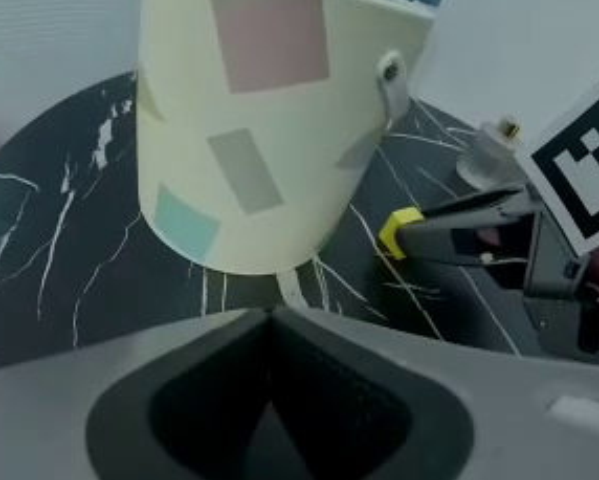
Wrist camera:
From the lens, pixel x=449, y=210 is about 10.0 in away.
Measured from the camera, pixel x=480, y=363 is 2.8 in away.
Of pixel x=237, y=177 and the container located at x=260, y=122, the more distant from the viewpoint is pixel x=237, y=177.
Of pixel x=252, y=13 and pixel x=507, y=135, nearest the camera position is pixel x=252, y=13.
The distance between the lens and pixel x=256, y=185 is 6.3 in.
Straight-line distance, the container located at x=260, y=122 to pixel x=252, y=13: 1.9 in.
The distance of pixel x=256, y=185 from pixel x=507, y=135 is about 14.6 in.
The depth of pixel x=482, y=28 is 20.8 in.
